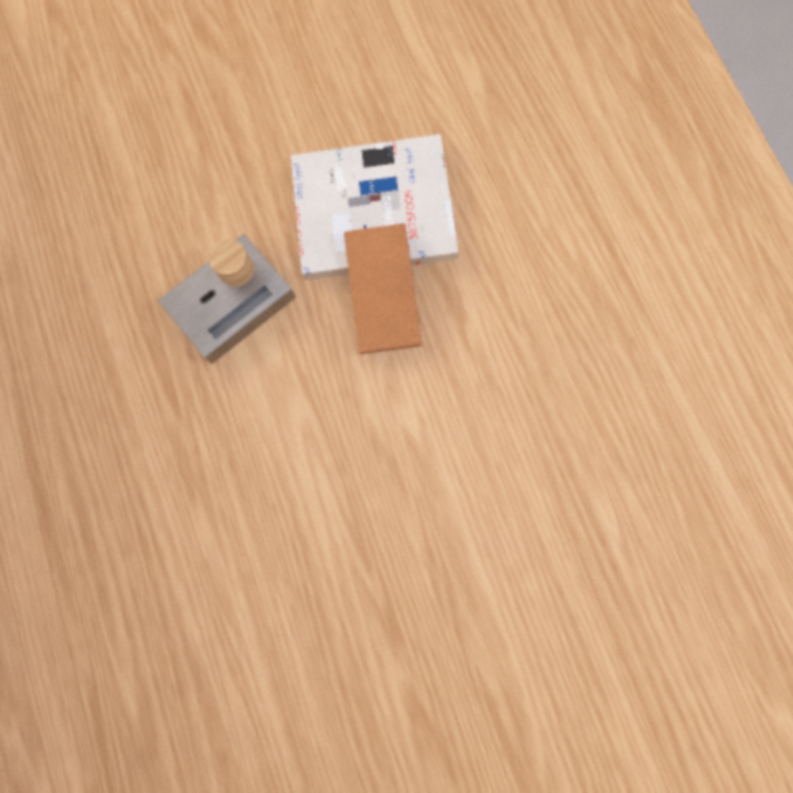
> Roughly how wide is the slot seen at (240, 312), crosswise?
roughly 0.4 inches
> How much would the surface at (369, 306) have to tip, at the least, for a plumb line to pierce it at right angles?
roughly 11°
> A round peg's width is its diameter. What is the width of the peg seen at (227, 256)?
roughly 1.1 inches
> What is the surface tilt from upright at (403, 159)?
roughly 90°
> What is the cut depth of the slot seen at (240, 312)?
roughly 0.4 inches
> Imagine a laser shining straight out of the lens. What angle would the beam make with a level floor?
roughly 75°
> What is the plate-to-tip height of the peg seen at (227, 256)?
roughly 0.9 inches
